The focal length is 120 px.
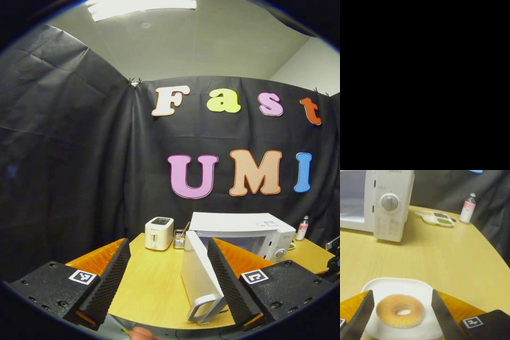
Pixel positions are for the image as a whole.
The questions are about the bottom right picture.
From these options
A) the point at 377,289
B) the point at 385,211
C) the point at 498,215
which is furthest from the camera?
the point at 498,215

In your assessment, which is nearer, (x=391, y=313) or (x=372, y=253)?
(x=391, y=313)

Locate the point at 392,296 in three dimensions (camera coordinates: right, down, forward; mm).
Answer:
(-48, 76, 172)

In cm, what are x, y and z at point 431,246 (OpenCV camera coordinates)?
(2.2, -2.8, 36.7)

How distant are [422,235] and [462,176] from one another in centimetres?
52.1

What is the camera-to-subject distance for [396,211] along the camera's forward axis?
0.260 m

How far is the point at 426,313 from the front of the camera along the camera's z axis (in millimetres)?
187

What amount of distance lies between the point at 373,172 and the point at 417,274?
307mm

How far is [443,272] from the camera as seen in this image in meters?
0.292

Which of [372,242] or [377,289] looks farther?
[372,242]

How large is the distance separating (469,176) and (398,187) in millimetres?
588

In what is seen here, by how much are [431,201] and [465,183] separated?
257mm

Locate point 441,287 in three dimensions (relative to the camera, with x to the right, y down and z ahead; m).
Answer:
(0.038, 0.082, 0.253)

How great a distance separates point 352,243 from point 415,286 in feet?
0.726

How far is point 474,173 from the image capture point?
1.687ft

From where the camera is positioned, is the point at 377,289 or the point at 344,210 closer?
the point at 377,289

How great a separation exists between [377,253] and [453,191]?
61.1 cm

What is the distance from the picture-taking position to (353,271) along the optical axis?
0.222m

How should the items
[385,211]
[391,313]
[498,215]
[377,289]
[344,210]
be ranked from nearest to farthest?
[391,313], [377,289], [385,211], [344,210], [498,215]

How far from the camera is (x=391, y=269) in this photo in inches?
10.22

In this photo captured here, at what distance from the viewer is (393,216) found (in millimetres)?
270

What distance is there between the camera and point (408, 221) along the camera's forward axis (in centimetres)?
47.0

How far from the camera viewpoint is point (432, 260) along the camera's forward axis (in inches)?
12.44
